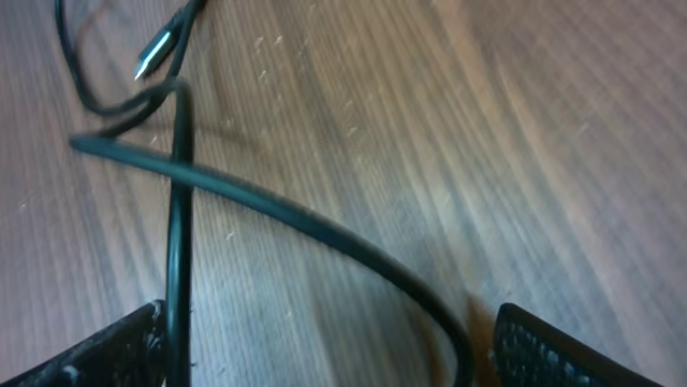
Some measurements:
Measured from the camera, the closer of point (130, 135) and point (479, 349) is point (479, 349).
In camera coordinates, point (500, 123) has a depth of 14 centimeters.
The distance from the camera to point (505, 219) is 13 centimeters.
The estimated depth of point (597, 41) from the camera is 14 centimeters.
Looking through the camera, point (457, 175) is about 13 centimeters away.
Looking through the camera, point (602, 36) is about 14 centimeters away.
